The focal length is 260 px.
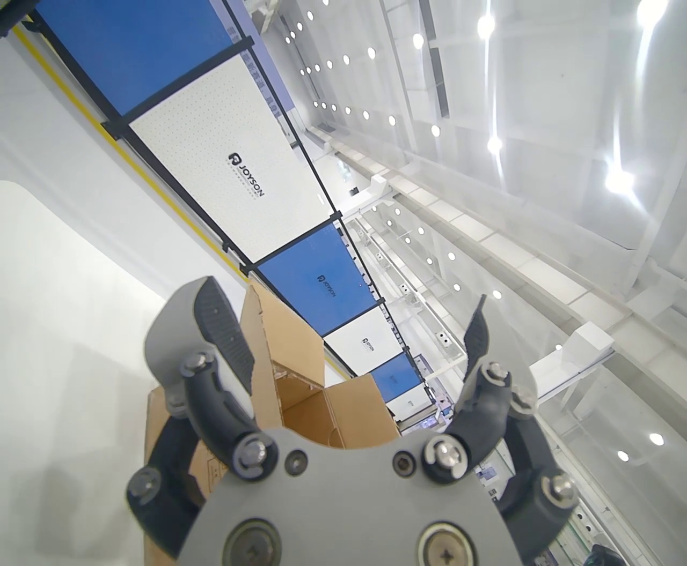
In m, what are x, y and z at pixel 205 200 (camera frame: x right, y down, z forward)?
(-1.304, -0.741, 2.261)

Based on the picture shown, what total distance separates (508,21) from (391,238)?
8.368 meters

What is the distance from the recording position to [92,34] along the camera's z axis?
143.9cm

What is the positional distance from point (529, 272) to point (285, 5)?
602.93 inches

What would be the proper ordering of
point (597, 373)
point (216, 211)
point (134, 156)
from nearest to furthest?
1. point (134, 156)
2. point (216, 211)
3. point (597, 373)

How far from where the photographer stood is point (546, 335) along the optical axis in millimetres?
7818

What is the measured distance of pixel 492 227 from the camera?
9.151 m

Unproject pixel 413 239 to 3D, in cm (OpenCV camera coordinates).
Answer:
(301.2, -205.6, 1227.8)

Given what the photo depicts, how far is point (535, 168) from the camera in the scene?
7.288 m

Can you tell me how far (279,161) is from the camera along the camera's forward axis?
7.346 feet

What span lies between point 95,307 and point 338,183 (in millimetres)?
13343

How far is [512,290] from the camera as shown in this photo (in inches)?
324.49

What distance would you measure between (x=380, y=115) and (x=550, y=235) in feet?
27.656

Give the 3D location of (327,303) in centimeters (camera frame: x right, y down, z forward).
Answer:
(-28.3, 26.1, 330.9)

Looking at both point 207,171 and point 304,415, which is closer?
point 304,415

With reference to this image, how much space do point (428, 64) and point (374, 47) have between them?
2693 mm

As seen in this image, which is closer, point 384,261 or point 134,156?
point 134,156

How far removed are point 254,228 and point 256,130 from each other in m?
0.861

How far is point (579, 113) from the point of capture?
18.585ft

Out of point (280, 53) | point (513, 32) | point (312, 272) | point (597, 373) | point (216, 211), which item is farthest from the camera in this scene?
point (280, 53)

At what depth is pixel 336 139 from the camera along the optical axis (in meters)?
13.419

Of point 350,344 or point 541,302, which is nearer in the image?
point 350,344

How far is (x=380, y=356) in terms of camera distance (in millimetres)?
4330
